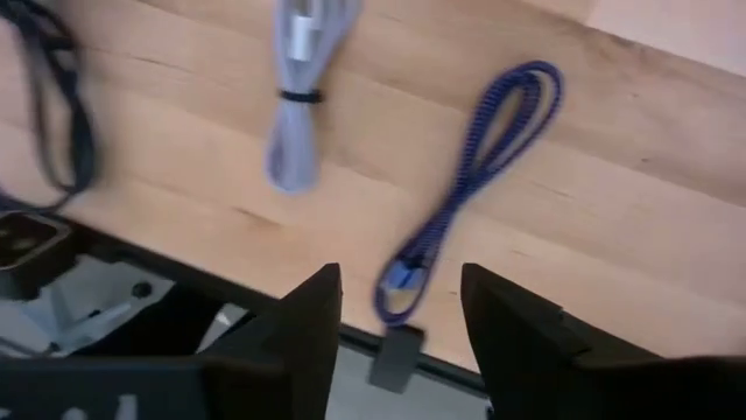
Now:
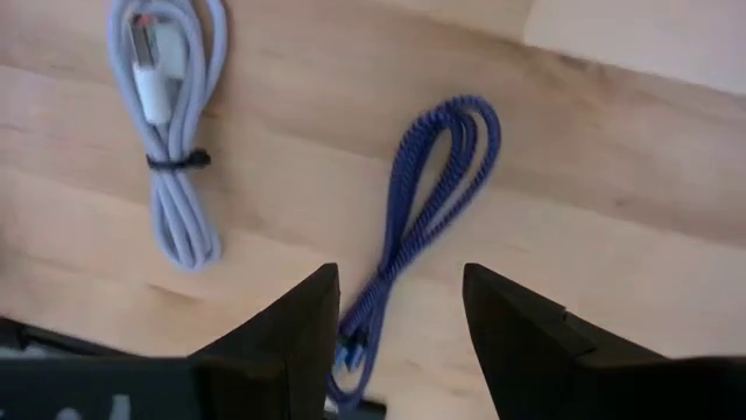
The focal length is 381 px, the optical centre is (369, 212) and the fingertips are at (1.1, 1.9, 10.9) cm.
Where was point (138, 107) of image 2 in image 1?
[284, 48]
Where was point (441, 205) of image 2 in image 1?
[502, 152]
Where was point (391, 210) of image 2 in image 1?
[463, 152]
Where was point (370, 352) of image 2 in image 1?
[425, 276]
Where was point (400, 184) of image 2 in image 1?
[474, 131]
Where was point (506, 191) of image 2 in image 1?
[556, 143]
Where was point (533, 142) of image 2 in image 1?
[583, 104]
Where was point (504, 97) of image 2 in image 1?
[564, 66]
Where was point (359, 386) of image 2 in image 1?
[410, 307]
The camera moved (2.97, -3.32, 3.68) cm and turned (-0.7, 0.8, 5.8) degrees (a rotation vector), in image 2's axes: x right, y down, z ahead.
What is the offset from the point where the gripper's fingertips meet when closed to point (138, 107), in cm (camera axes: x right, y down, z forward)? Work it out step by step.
Same point in image 1: (284, 48)
Lens distortion: small
Corrected for the turn = (284, 48) rotated by (0.7, -0.8, -5.8) degrees = (261, 52)
Shift in x = 261 − 138 = 123 px
Pixels from centre = 261 − 369 = -108 px
Depth = (focal length × move right − pixels from centre × move ahead) ÷ shift = (381 × 2.97 − (-108) × 3.68) ÷ 123 = (1131.57 − (-397.44)) ÷ 123 = 1529.01 ÷ 123 = 12.4 cm
Right of the camera = (x − centre x) × depth ÷ focal length = (138 − 369) × 12.4 ÷ 381 = -7.5 cm
Down from the camera = (y − centre y) × depth ÷ focal length = (107 − 212) × 12.4 ÷ 381 = -3.4 cm
Offset = (right, down, depth) − fingertips = (-7.5, -3.4, 12.4) − (1.1, 1.9, 10.9) = (-8.6, -5.3, 1.5) cm
Is that point where the fingertips would close? no
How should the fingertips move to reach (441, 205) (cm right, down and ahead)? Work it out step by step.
Same point in image 1: (502, 152)
Lens distortion: small
Corrected for the turn = (502, 152) rotated by (0.7, -0.8, -5.8) degrees = (489, 135)
Shift in y = 135 − 205 = -70 px
Pixels from centre = 135 − 212 = -77 px
Depth = (focal length × move down − pixels from centre × move ahead) ÷ shift = (381 × (-3.32) − (-77) × 3.68) ÷ (-70) = (-1264.92 − (-283.36)) ÷ (-70) = -981.56 ÷ (-70) = 14.0 cm
Right of the camera = (x − centre x) × depth ÷ focal length = (441 − 369) × 14.0 ÷ 381 = 2.6 cm
Down from the camera = (y − centre y) × depth ÷ focal length = (205 − 212) × 14.0 ÷ 381 = -0.3 cm
Offset = (right, down, depth) − fingertips = (2.6, -0.3, 14.0) − (1.1, 1.9, 10.9) = (1.5, -2.2, 3.1) cm
Is that point where the fingertips would close? no
